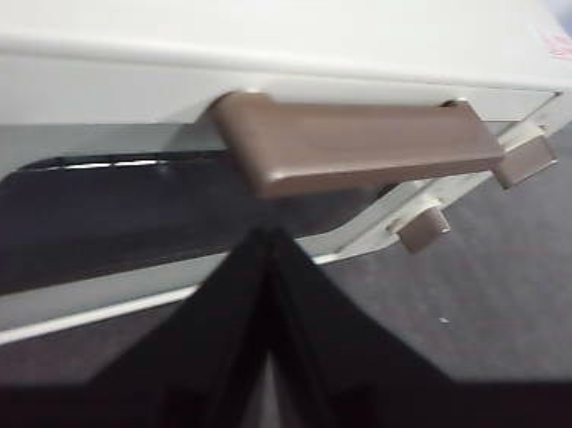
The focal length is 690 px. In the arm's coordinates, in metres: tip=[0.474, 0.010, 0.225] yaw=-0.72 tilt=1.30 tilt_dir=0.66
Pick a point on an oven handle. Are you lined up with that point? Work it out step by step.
Oven handle: at (291, 147)
Going straight down, the gripper lands at: (270, 280)
Error right in the picture ≈ 0.014 m
Error up in the picture ≈ 0.055 m
Picture right, in the arm's axes = (cos(yaw), sin(yaw)) = (cos(-0.72), sin(-0.72)) = (0.752, -0.659)
Picture up, in the arm's axes = (-sin(yaw), cos(yaw)) = (0.659, 0.752)
Move = error right · picture right + error up · picture up = 0.014 · (0.752, -0.659) + 0.055 · (0.659, 0.752) = (0.047, 0.032) m
Goal = tip + move = (0.474, 0.010) + (0.047, 0.032) = (0.521, 0.042) m
Distance to move = √(0.047² + 0.032²) = 0.057 m
Lined up (within 0.02 m)? 0.057 ≥ 0.02, so no
